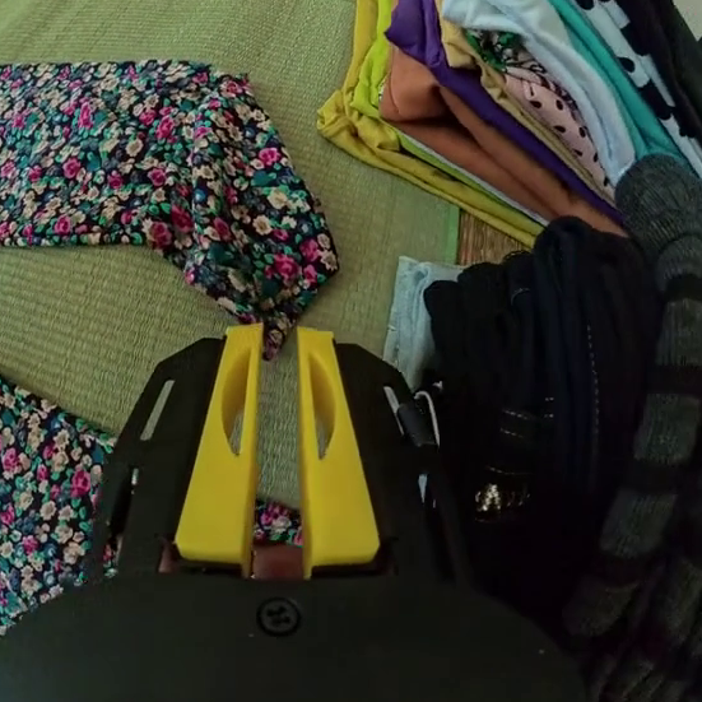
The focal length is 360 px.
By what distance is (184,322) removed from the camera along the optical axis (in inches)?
8.44

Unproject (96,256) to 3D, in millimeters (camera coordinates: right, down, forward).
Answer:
(-172, -65, 198)

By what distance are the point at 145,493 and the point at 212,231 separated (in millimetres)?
181

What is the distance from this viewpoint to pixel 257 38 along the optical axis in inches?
9.70

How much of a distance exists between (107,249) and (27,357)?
96mm

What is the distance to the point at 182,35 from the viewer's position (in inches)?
8.88

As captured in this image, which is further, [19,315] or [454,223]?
[454,223]

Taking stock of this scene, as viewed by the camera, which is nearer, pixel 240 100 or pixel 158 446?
pixel 158 446

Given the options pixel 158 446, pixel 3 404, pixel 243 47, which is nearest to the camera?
pixel 158 446

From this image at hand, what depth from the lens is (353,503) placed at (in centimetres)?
6.9

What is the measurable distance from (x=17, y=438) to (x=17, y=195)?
0.604 ft

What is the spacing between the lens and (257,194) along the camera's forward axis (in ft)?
0.738

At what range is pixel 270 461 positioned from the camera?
224mm

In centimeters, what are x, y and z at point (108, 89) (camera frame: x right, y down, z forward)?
(-18.8, -21.8, 20.1)

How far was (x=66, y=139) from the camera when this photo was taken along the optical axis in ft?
0.625

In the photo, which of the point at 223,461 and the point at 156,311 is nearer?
the point at 223,461

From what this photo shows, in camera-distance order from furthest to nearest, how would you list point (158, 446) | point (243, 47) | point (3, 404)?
point (243, 47) → point (3, 404) → point (158, 446)

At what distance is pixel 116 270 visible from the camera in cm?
20.2

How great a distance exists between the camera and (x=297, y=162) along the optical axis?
0.807ft

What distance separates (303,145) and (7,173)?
0.245m

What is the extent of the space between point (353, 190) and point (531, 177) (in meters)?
0.135

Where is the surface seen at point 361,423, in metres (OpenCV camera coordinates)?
(0.003, 0.017, 0.086)

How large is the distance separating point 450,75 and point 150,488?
25.6 cm
